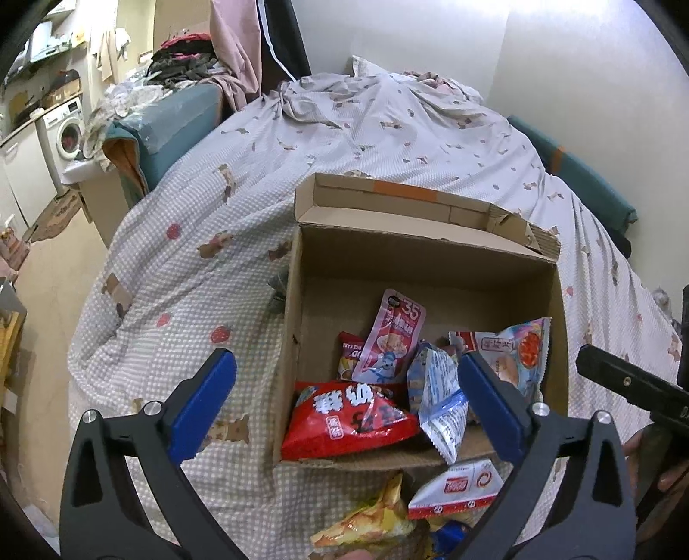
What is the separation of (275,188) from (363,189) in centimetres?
15.7

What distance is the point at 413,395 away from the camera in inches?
7.53

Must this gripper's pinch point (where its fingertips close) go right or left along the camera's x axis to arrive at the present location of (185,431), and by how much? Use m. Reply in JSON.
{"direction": "left", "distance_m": 0.049}

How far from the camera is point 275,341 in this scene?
0.928ft

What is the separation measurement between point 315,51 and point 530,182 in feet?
3.995

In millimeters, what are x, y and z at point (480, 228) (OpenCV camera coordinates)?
(220, -77, 390)

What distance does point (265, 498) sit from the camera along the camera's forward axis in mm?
168

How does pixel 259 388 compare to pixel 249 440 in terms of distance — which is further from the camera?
pixel 259 388

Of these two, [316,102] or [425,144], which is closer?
[425,144]

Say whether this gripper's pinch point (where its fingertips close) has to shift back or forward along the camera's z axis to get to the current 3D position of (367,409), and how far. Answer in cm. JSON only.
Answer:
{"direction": "forward", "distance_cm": 4.8}

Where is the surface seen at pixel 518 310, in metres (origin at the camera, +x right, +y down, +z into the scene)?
(0.220, 0.043, 0.286)

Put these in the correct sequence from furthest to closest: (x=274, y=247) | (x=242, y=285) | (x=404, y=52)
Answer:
(x=404, y=52) → (x=274, y=247) → (x=242, y=285)

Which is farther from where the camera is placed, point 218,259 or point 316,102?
point 316,102

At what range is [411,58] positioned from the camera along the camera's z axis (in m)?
1.105

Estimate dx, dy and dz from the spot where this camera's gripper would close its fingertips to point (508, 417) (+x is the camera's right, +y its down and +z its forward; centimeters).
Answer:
(5.0, 0.9, -6.9)

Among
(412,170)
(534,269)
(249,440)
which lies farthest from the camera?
(412,170)

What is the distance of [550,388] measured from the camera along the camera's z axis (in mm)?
207

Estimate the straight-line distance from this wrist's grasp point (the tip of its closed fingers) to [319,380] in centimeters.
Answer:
14.5

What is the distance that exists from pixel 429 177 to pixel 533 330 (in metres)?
0.450

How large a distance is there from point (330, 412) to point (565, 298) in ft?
1.536

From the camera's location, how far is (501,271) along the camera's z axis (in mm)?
260

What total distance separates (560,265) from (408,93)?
0.961 metres

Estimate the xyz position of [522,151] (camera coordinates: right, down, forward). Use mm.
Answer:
(705, -497, 797)

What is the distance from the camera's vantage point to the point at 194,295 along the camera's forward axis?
0.302 m

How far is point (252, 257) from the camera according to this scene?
35.4cm

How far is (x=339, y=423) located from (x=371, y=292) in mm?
160

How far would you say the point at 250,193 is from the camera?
407 millimetres
